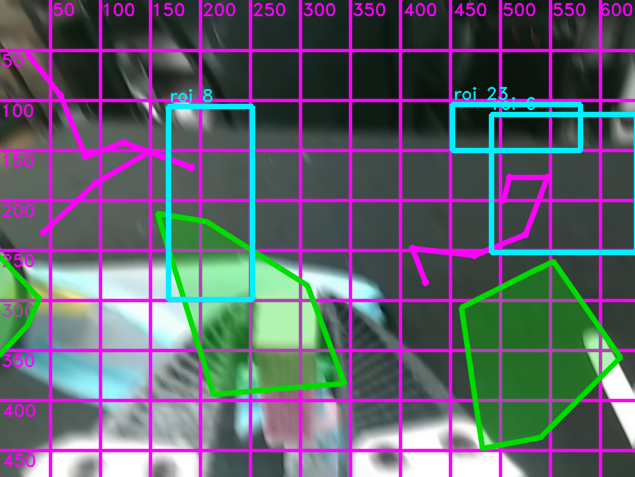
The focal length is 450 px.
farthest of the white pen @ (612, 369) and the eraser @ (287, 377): The white pen
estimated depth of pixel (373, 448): 7 centimetres
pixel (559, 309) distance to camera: 29 centimetres
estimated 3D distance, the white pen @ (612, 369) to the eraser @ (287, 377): 22 centimetres
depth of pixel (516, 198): 37 centimetres
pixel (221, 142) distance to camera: 51 centimetres
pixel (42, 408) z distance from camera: 32 centimetres
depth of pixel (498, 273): 32 centimetres
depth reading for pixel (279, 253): 37 centimetres
